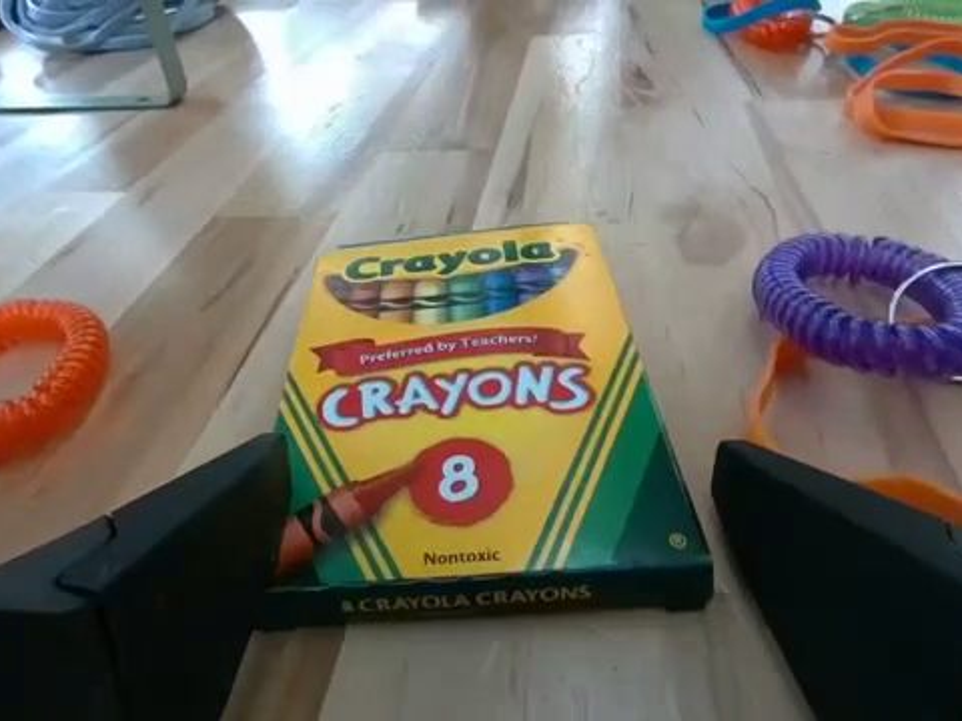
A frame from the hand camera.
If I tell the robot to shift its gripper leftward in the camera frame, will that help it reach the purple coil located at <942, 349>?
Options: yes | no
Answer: no
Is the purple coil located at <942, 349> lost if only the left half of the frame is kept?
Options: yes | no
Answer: yes
